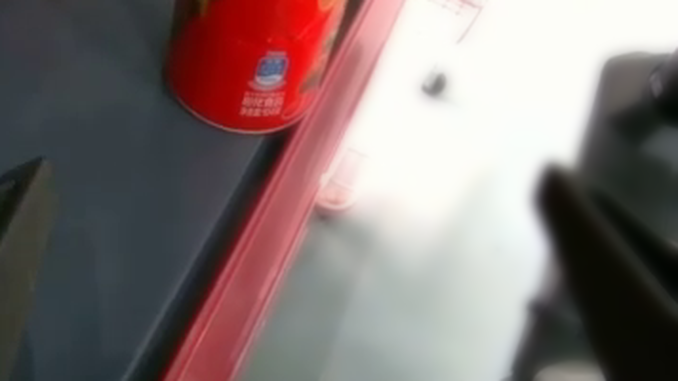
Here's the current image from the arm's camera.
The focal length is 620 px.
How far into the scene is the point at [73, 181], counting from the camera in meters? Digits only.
0.22

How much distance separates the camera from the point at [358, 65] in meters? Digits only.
0.32

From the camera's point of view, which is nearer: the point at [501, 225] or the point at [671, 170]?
point at [671, 170]

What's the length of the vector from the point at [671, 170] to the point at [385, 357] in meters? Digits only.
0.80

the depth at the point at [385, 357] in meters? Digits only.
1.24

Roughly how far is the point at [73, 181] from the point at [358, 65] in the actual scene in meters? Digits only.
0.16

